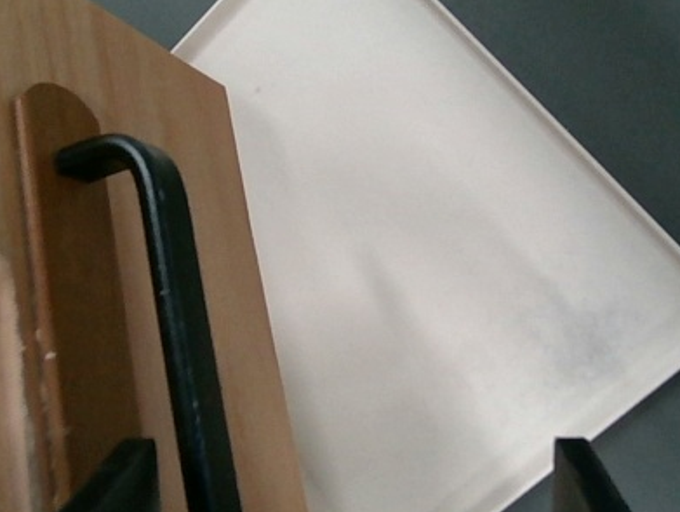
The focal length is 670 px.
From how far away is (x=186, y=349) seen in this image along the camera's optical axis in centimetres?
16.6

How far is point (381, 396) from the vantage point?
0.418m

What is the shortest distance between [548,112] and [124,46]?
0.246 meters

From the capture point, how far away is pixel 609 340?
36.5cm

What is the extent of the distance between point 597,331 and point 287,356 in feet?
0.642

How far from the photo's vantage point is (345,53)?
44.7cm

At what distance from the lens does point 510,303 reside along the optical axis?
390mm

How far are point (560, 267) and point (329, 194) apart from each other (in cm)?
15.6

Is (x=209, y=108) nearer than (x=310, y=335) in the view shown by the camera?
Yes

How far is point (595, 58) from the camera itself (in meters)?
0.379

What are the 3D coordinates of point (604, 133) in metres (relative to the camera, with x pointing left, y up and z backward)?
(-0.153, 0.071, -0.374)

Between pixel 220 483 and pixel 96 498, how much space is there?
0.041 meters

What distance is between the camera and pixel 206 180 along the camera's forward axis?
259 mm

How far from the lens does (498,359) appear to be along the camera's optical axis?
15.37 inches

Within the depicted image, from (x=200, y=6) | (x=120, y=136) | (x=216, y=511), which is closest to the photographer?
(x=216, y=511)

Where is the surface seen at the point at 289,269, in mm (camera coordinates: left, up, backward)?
(33, -8, -451)

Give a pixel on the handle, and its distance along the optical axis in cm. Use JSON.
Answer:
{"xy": [174, 343], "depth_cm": 16.5}

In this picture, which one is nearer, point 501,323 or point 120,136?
point 120,136
